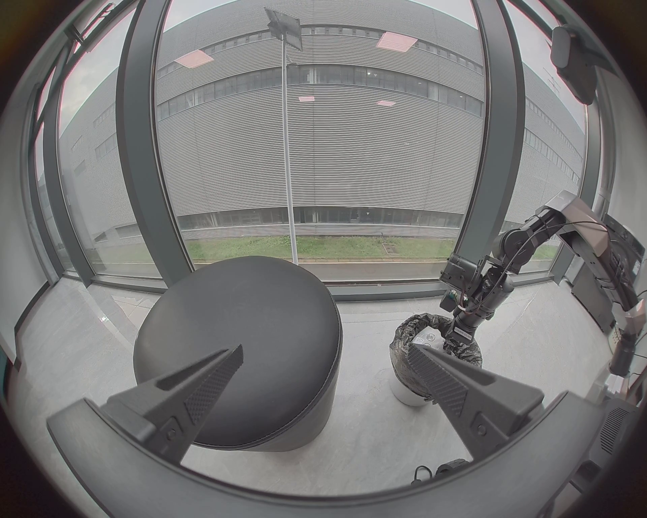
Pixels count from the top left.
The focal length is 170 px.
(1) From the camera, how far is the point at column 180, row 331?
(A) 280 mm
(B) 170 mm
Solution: (B) 170 mm
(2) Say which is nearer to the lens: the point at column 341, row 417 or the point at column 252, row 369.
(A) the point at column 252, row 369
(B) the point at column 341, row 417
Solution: (A) the point at column 252, row 369
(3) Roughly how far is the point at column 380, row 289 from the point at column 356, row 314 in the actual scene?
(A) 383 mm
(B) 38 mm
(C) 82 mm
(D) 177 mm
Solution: (D) 177 mm
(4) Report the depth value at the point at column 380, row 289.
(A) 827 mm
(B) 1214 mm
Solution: (A) 827 mm
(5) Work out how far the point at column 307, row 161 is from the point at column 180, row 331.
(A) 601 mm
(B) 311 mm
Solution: (A) 601 mm
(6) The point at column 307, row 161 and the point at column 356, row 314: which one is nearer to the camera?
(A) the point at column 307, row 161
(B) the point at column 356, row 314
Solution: (A) the point at column 307, row 161
